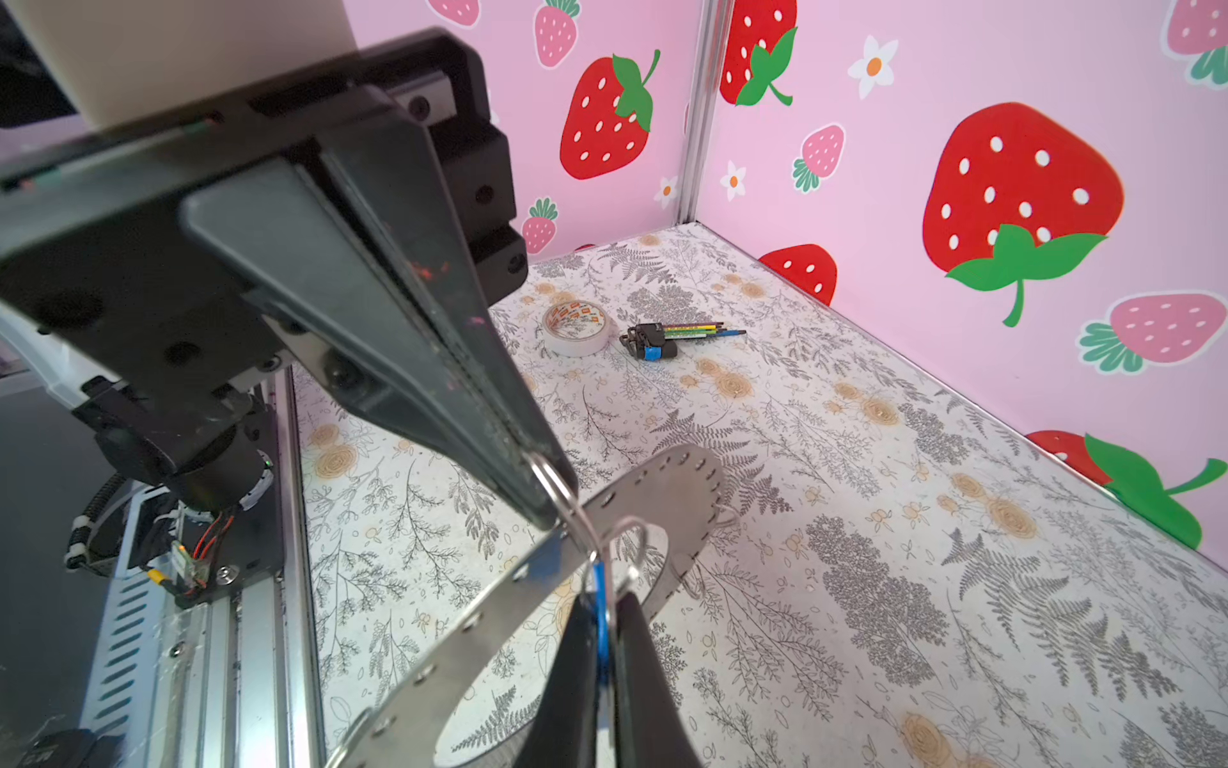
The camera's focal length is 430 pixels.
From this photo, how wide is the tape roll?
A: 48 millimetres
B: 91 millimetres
B
